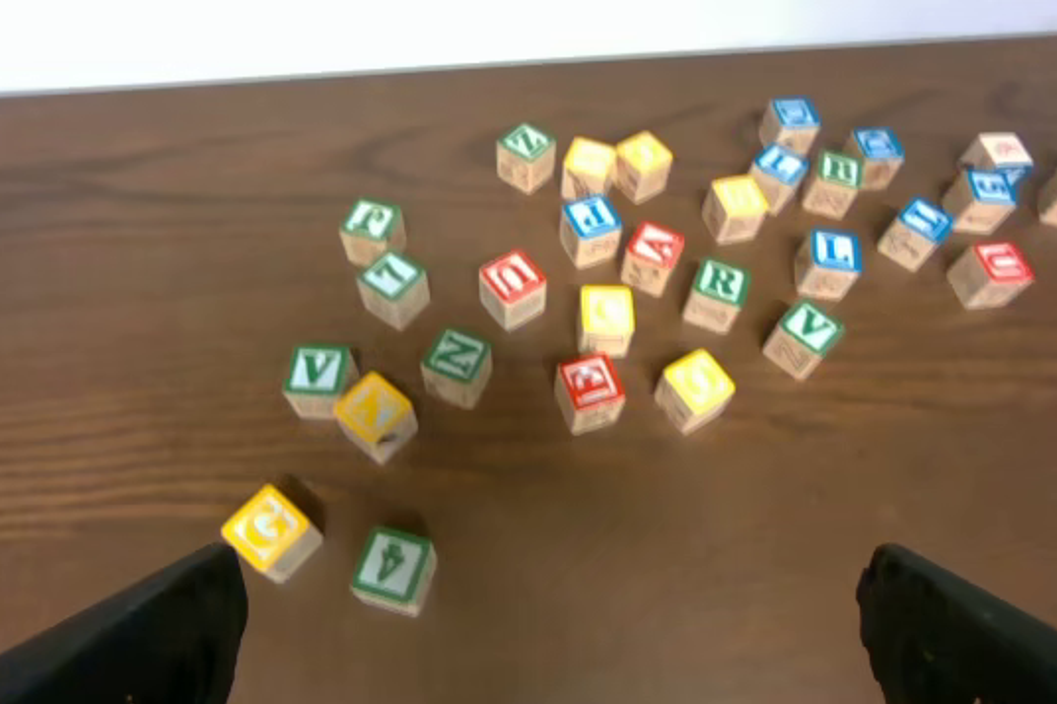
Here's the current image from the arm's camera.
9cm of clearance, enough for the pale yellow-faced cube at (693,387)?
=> Yes
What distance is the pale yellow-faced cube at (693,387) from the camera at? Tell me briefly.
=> Close to 35.0cm.
